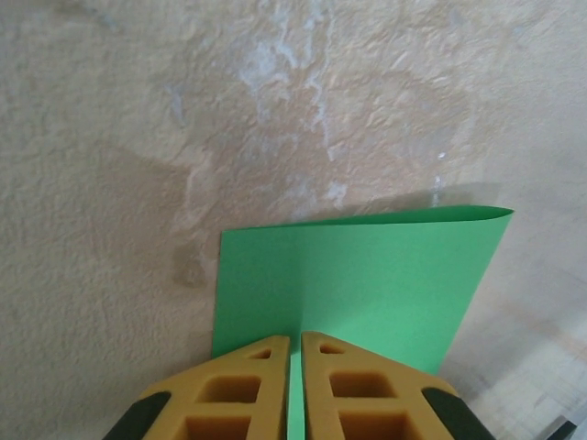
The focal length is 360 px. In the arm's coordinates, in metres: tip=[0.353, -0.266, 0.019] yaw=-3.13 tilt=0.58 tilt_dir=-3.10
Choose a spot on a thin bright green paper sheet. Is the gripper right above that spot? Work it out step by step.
Thin bright green paper sheet: at (383, 283)
Where the gripper would land: (290, 345)
Offset right in the picture ≈ 0.028 m
Offset up in the picture ≈ 0.011 m
Picture right, in the arm's axes = (cos(yaw), sin(yaw)) = (cos(-3.13), sin(-3.13)) = (-1.000, -0.012)
Picture up, in the arm's axes = (-sin(yaw), cos(yaw)) = (0.012, -1.000)
Move = offset right × picture right + offset up × picture up = 0.028 × (-1.000, -0.012) + 0.011 × (0.012, -1.000) = (-0.028, -0.011) m
New position = tip + move = (0.353, -0.266) + (-0.028, -0.011) = (0.325, -0.277) m
Distance to move = √((-0.028)² + (-0.011)²) = 0.030 m
Lined up (within 0.02 m)? 0.030 ≥ 0.02, so no
